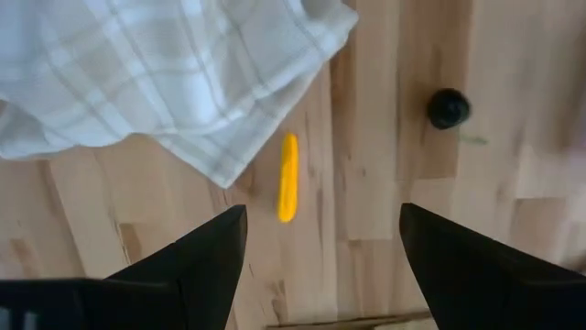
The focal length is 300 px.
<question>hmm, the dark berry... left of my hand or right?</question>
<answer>right</answer>
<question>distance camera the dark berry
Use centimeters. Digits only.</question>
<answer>18</answer>
